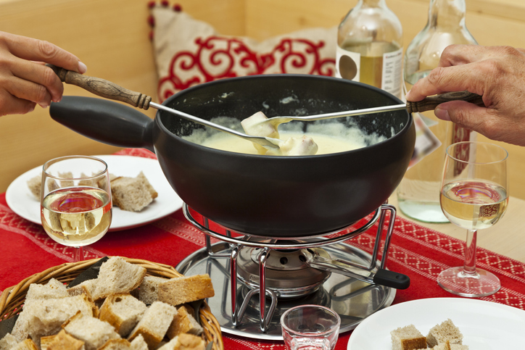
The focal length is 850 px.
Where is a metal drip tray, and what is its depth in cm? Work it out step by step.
Position in the image: (328, 292)
Edges: (176, 268), (394, 296)
Size in pixels = sqrt((394 - 176)^2 + (296 - 268)^2) = 220 px
Physical size: about 21.6 cm
Depth = focal length * physical size / size in pixels = 850 * 21.6 / 220 = 83.5 cm
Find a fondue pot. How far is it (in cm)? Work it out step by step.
Position in the image: (261, 176)
Edges: (52, 115), (406, 167)
Size in pixels = sqrt((406 - 52)^2 + (167 - 115)^2) = 358 px
Physical size: about 31.0 cm
Depth = focal length * physical size / size in pixels = 850 * 31.0 / 358 = 73.6 cm
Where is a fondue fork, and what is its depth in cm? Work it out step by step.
Position in the image: (146, 103)
Edges: (46, 64), (278, 147)
Size in pixels = sqrt((278 - 46)^2 + (147 - 64)^2) = 246 px
Physical size: about 23.2 cm
Depth = focal length * physical size / size in pixels = 850 * 23.2 / 246 = 80.2 cm
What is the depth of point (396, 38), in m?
1.057
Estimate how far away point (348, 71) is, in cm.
103.2
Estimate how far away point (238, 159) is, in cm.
70.5
